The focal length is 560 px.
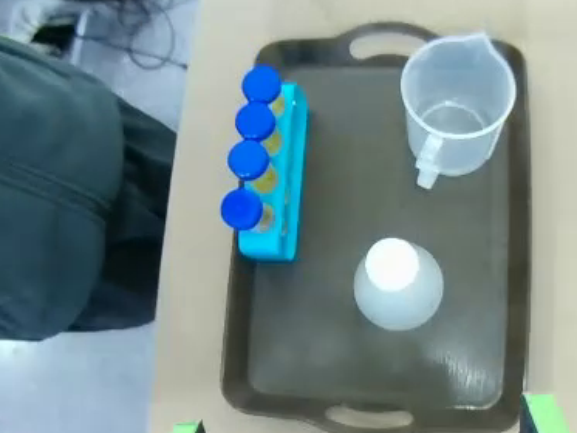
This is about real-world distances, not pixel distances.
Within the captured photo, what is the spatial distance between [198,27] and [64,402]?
135.0 centimetres

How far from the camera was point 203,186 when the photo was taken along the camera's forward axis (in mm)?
610

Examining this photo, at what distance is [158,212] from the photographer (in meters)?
0.814

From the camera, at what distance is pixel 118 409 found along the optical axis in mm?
1531

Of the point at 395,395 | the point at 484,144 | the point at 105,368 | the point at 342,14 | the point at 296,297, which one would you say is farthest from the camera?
the point at 105,368

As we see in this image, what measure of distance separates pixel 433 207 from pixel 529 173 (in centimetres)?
10.1

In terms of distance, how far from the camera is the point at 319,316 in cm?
54.2

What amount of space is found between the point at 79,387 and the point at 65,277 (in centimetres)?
113.0

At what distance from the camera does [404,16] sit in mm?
605

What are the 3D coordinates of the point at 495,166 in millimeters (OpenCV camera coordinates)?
(207, -53, 536)

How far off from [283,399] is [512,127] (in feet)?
1.165

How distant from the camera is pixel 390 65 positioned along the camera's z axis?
1.929 feet

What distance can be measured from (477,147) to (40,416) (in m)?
1.627

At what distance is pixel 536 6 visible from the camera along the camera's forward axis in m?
0.573

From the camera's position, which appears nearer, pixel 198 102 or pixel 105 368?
pixel 198 102

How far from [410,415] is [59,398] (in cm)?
142.2

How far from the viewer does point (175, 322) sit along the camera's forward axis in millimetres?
579

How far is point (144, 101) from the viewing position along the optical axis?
5.731 ft

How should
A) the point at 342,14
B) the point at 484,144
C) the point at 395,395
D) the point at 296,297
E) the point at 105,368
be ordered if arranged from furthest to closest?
the point at 105,368
the point at 342,14
the point at 296,297
the point at 395,395
the point at 484,144

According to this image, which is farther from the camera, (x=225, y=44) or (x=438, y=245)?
(x=225, y=44)

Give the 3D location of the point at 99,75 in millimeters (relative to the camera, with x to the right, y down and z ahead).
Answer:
(-640, -488, 1803)

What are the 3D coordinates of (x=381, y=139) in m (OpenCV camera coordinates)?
(0.095, -0.080, 0.570)
